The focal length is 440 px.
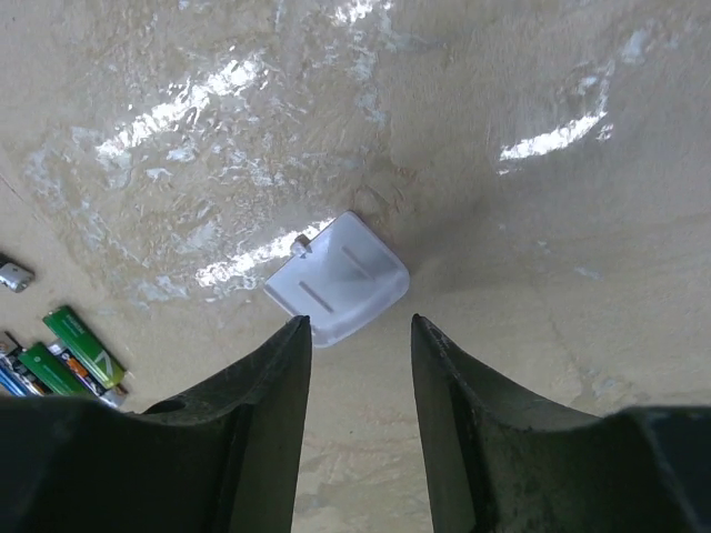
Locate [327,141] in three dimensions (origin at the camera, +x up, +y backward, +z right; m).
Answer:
(0.042, -0.140, -0.012)

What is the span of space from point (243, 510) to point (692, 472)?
0.204 ft

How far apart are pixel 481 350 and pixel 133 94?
6.05 inches

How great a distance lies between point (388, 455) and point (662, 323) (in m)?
0.132

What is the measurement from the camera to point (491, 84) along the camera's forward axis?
125 millimetres

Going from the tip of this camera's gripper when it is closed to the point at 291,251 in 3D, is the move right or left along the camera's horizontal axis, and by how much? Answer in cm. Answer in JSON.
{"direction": "left", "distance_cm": 2.6}

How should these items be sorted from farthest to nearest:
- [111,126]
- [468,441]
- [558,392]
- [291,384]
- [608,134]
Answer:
[558,392], [111,126], [608,134], [291,384], [468,441]

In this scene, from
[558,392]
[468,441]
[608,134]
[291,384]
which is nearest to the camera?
[468,441]

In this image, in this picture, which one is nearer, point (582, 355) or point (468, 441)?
point (468, 441)

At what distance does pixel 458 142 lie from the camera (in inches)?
5.29

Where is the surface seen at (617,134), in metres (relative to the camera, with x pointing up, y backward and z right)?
(0.041, -0.127, 0.074)

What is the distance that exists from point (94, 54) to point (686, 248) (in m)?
0.200

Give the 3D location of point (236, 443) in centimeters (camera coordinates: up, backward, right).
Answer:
(-2.4, -6.2, -1.8)

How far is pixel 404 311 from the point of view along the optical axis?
0.552ft

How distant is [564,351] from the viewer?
167 millimetres

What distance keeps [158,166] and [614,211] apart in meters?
0.154

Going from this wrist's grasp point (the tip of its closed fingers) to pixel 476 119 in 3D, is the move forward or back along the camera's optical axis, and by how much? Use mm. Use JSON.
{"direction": "back", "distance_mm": 19}

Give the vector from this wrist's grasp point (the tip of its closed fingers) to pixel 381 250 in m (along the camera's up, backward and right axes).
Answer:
(0.026, -0.007, 0.008)

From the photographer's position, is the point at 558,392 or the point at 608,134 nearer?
the point at 608,134

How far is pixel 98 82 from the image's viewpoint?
0.464 ft

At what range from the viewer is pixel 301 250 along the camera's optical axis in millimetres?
162

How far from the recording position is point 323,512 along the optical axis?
245 mm

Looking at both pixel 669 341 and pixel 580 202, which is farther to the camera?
pixel 669 341

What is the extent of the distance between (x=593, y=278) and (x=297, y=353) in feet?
0.344

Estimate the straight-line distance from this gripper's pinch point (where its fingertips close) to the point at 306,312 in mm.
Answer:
34

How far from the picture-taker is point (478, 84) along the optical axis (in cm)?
12.6

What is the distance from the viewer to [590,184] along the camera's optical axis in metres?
0.135
